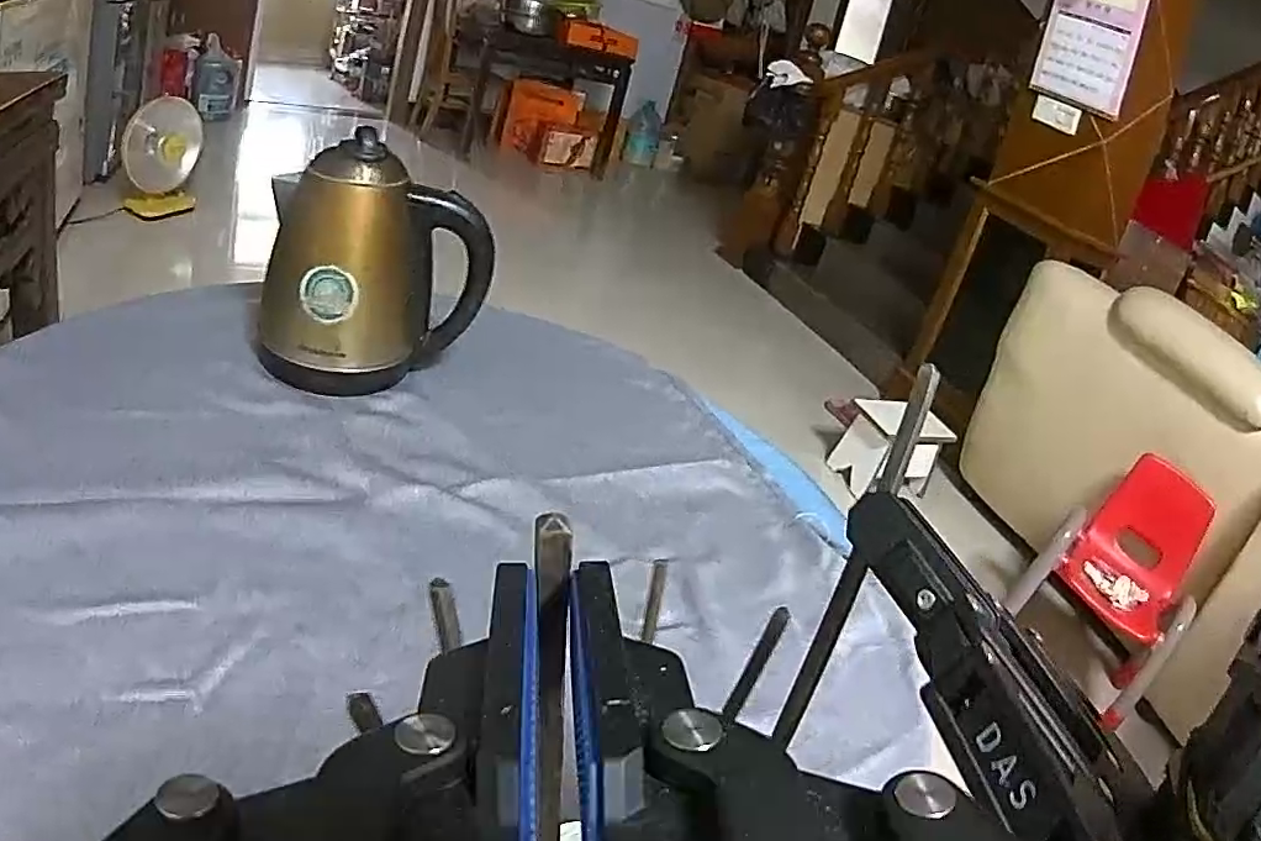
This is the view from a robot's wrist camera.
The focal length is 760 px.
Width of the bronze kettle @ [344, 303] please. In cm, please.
I'd say 20.4 centimeters.
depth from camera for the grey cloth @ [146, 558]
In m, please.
That's 0.455 meters.
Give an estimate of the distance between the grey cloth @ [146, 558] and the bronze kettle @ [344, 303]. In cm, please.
28.5 centimeters
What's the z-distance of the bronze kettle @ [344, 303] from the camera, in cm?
About 64.5 centimeters from the camera.
